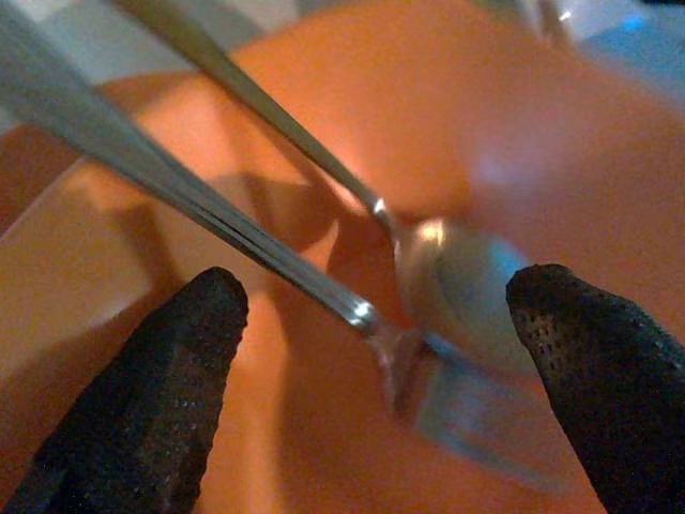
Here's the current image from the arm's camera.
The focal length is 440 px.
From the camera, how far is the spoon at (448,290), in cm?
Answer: About 13cm.
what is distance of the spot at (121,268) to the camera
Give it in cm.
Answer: About 9cm.
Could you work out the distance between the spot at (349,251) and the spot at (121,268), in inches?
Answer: About 3in.
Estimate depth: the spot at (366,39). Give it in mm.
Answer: About 119mm.
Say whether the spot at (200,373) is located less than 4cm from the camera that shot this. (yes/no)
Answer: No.
